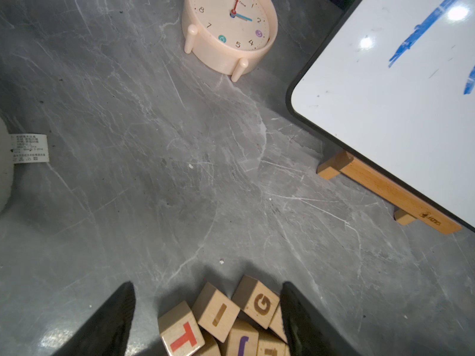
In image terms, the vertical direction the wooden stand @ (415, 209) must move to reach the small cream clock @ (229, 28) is up.
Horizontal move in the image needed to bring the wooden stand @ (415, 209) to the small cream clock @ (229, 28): left.
